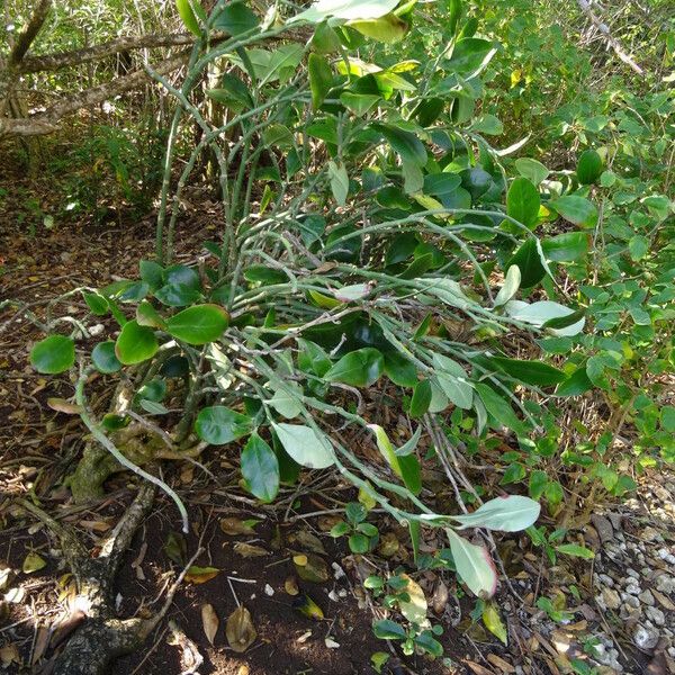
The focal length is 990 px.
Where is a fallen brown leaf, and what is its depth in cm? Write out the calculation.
Location: (240, 629)
Edges: (240, 605), (241, 651)
Size in the image = √((241 - 240)² + (651 - 605)²) = 46 px
Real size ≈ 7.6 cm
Distance = focal length · real size / size in the image = 990 · 7.6 / 46 = 163.6 cm
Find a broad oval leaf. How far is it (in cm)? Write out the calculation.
Location: (502, 514)
Edges: (452, 519), (540, 510)
Size in the image = √((540 - 452)² + (519 - 510)²) = 88 px
Real size ≈ 10.5 cm
Distance = focal length · real size / size in the image = 990 · 10.5 / 88 = 118.1 cm
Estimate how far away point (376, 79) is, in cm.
133.4
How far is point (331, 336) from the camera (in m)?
1.465
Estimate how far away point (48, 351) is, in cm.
132.9
